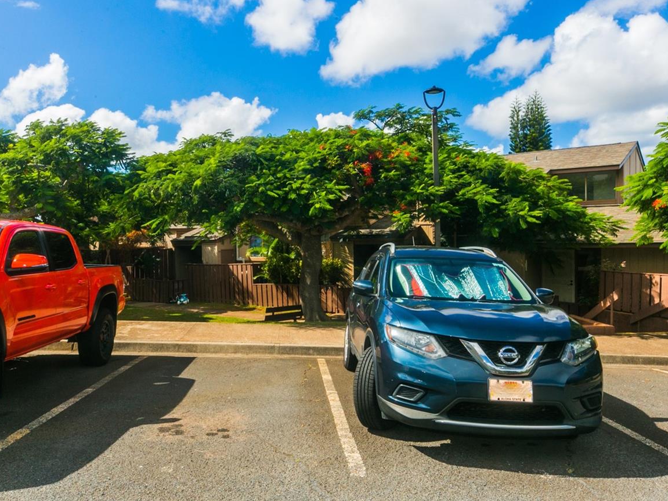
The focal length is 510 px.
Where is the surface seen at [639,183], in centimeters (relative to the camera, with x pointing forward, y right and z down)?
(1216, 718, -157)

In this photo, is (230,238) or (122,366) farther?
(230,238)

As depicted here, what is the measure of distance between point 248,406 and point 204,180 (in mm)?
7562

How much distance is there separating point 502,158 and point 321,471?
1331 centimetres

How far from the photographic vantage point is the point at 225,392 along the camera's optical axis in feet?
20.1

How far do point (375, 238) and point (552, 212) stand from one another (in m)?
6.87

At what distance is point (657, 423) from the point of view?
544 centimetres

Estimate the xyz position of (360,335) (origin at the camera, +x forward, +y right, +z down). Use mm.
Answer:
(5717, 299, 953)

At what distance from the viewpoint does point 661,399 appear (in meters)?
6.52

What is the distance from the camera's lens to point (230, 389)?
20.5 feet

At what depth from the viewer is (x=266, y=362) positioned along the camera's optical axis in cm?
801

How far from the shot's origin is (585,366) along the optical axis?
4.14 m

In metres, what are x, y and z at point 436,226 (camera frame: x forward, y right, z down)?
(11.76, 2.35, -0.55)

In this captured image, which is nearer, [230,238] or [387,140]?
[387,140]

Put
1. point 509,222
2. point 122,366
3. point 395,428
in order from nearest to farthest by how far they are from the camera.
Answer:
1. point 395,428
2. point 122,366
3. point 509,222

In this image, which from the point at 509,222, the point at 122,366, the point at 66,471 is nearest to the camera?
the point at 66,471

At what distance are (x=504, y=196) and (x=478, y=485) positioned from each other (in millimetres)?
10678

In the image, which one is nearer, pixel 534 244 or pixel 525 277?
pixel 534 244

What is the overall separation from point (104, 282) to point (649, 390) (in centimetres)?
772

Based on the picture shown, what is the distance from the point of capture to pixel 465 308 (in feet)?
15.3

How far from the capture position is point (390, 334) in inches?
172

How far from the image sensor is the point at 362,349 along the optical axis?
18.2ft

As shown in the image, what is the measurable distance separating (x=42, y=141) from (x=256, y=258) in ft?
34.8
